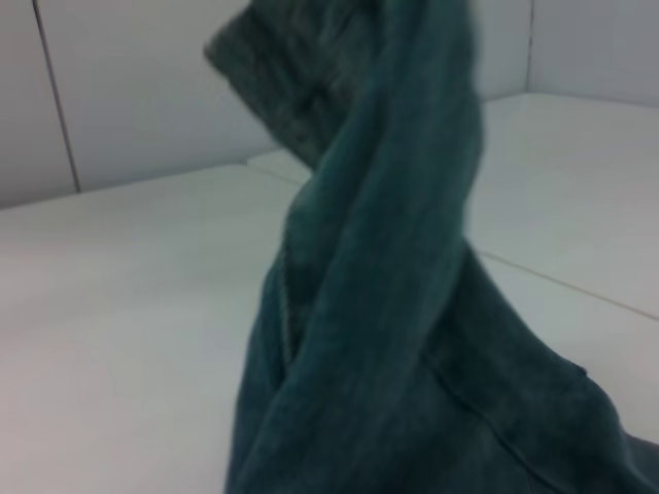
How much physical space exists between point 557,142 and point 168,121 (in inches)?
19.63

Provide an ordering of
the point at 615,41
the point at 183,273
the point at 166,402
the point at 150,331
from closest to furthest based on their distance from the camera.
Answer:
the point at 166,402
the point at 150,331
the point at 183,273
the point at 615,41

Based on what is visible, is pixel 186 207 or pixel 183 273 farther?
pixel 186 207

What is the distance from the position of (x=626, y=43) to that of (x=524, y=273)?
0.695 m

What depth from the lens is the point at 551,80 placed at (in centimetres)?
110.8

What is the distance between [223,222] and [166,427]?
30.5 cm

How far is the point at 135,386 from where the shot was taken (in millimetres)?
360

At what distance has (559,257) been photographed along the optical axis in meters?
0.493

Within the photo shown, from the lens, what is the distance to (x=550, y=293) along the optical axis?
0.439 metres

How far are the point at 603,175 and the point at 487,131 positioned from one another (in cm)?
24.6

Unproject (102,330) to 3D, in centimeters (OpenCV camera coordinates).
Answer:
(-15.7, 5.5, 42.2)

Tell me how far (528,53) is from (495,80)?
8.5 centimetres

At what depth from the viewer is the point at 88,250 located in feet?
1.828

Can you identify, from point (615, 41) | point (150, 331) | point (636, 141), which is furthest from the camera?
point (615, 41)

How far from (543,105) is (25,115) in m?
0.787

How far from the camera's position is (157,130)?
74.8 centimetres

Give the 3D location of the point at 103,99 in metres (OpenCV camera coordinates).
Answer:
(-0.259, -0.167, 0.702)

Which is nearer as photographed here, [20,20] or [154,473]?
[154,473]

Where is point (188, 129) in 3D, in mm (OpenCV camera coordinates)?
(-181, -147, 770)

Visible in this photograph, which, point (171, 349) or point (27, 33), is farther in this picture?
point (27, 33)

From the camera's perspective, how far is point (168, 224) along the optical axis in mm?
610

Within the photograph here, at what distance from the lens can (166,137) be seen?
0.757 m

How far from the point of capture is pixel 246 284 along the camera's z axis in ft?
1.561
